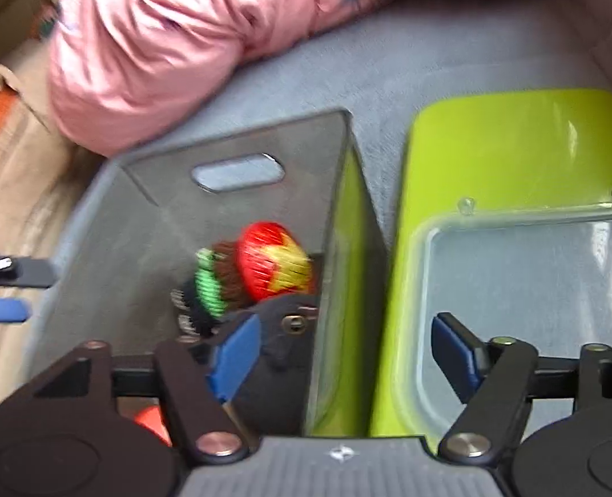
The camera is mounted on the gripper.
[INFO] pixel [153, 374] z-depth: 87 millimeters
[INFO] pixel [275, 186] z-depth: 336 millimeters
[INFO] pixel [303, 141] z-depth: 295 millimeters
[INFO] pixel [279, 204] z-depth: 352 millimeters
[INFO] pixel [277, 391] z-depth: 205 millimeters
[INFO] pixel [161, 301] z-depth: 371 millimeters
